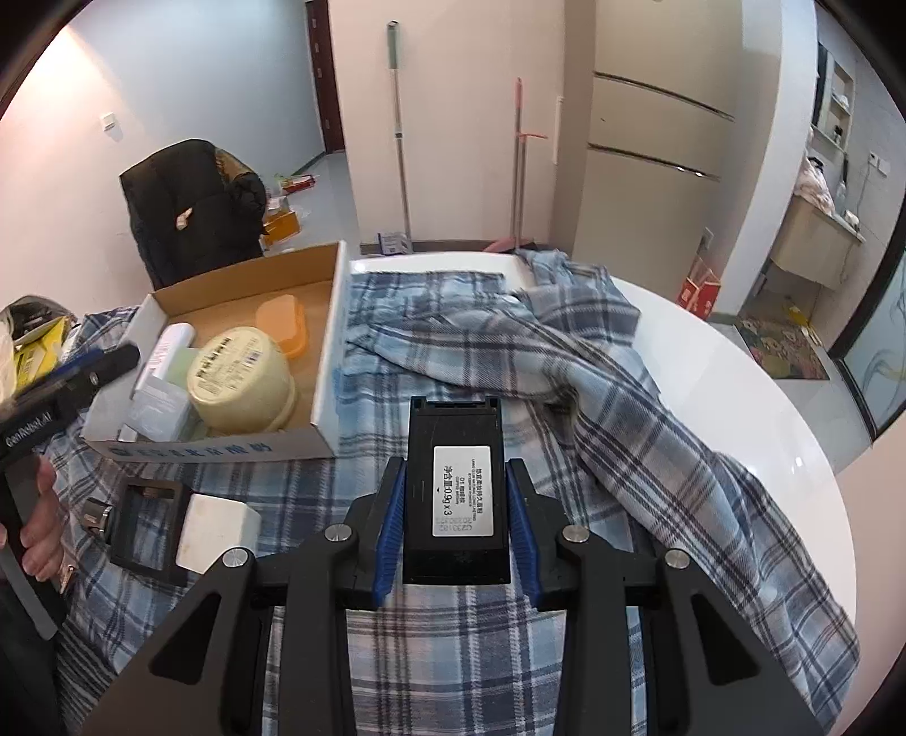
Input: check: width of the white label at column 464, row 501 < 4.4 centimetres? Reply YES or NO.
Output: YES
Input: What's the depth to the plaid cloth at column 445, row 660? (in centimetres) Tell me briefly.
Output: About 12.7 centimetres from the camera.
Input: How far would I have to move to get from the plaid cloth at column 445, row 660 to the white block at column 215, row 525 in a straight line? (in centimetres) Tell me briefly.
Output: I'd say 14.2 centimetres.
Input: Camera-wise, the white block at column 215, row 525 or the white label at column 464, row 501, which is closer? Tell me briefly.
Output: That would be the white label.
